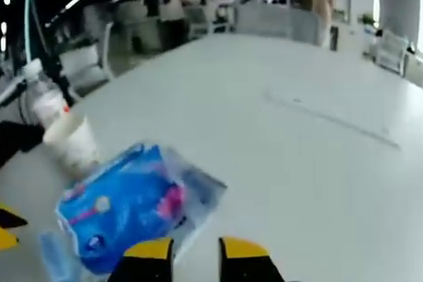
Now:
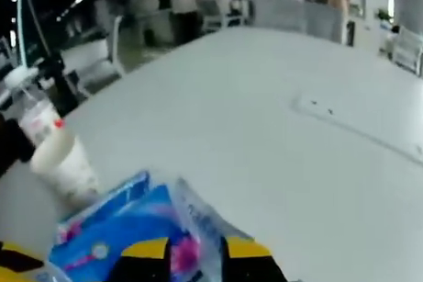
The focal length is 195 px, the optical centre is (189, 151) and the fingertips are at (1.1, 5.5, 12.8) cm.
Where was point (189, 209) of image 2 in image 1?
[176, 166]
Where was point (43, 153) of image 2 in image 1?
[53, 131]
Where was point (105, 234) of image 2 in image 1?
[106, 190]
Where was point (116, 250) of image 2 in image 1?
[116, 202]
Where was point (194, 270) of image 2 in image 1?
[179, 215]
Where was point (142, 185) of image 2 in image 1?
[138, 153]
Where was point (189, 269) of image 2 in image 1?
[175, 214]
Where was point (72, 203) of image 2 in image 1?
[75, 174]
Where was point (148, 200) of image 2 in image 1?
[142, 160]
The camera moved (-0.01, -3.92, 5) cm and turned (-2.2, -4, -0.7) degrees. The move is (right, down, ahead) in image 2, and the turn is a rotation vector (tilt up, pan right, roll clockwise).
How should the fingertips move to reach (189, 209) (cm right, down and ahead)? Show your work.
Same point in image 1: (176, 166)
Lens distortion: small
With the camera's turn undone = (176, 166) rotated by (2.2, 4, 0.7) degrees = (190, 158)
Disparity in y = 158 - 209 = -51 px
Pixels from centre = 158 - 151 = 7 px
Depth = (focal length * move down - pixels from centre * move ahead) / disparity = (195 * (-3.92) - 7 * 5) / (-51) = (-764.4 - 35) / (-51) = -799.4 / (-51) = 15.7 cm
Right of the camera = (x - centre x) * depth / focal length = (189 - 189) * 15.7 / 195 = 0.0 cm
Down from the camera = (y - centre y) * depth / focal length = (209 - 151) * 15.7 / 195 = 4.7 cm
From the fingertips = (right, down, depth) - fingertips = (0.0, 4.7, 15.7) - (1.1, 5.5, 12.8) = (-1.1, -0.8, 2.9) cm
Between the fingers? no
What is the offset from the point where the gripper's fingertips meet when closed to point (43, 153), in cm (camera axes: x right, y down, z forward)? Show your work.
Same point in image 1: (53, 131)
Lens distortion: too large to triangulate
Estimated depth: about 18.7 cm
Right of the camera: about -17.5 cm
Down from the camera: about 0.3 cm
From the fingertips = (right, down, depth) - fingertips = (-17.5, 0.3, 18.7) - (1.1, 5.5, 12.8) = (-18.6, -5.2, 5.9) cm
Between the fingers? no
